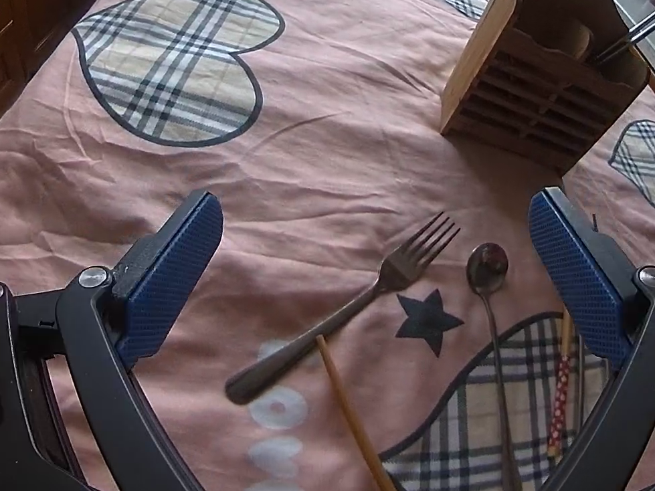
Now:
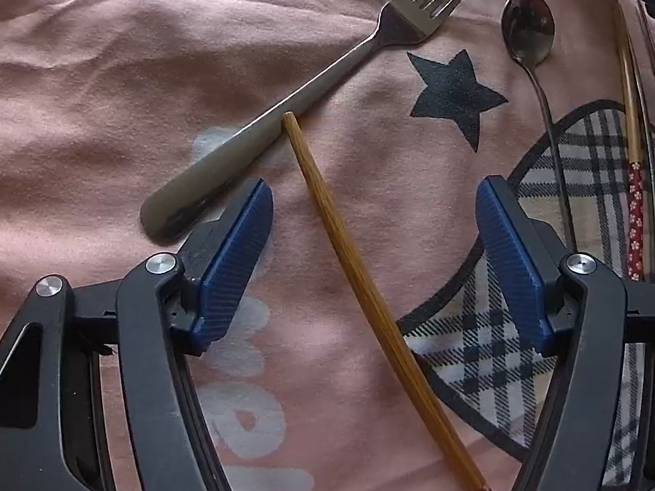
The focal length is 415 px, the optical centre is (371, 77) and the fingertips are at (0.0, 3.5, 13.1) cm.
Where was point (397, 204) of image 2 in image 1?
[382, 388]
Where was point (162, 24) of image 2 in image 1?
[239, 274]
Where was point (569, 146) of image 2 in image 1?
[508, 349]
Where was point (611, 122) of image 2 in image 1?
[547, 328]
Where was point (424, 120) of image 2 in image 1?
[404, 339]
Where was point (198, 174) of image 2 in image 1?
[262, 367]
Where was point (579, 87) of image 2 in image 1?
[524, 306]
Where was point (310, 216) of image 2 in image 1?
[330, 393]
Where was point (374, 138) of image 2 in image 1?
[371, 350]
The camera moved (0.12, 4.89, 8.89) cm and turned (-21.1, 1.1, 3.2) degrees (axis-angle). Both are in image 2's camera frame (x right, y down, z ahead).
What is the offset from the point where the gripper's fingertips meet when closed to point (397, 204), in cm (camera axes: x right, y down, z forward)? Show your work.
Match in image 1: (382, 388)
Lens distortion: too large to triangulate
Depth ≈ 13.0 cm
Right of the camera = (x − centre x) × depth ÷ focal length = (397 − 371) × 13.0 ÷ 415 = 0.8 cm
Down from the camera = (y − centre y) × depth ÷ focal length = (204 − 77) × 13.0 ÷ 415 = 4.0 cm
From the fingertips = (right, down, depth) − fingertips = (0.8, 4.0, 13.0) − (0.0, 3.5, 13.1) = (0.8, 0.5, -0.1) cm
Between the fingers? yes
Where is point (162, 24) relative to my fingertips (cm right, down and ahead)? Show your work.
Match in image 1: (239, 274)
Lens distortion: too large to triangulate
Depth ≈ 12.7 cm
Right of the camera ≈ -7.1 cm
Down from the camera ≈ -1.8 cm
From the fingertips = (right, down, depth) − fingertips = (-7.1, -1.8, 12.7) − (0.0, 3.5, 13.1) = (-7.1, -5.3, -0.4) cm
Between the fingers? no
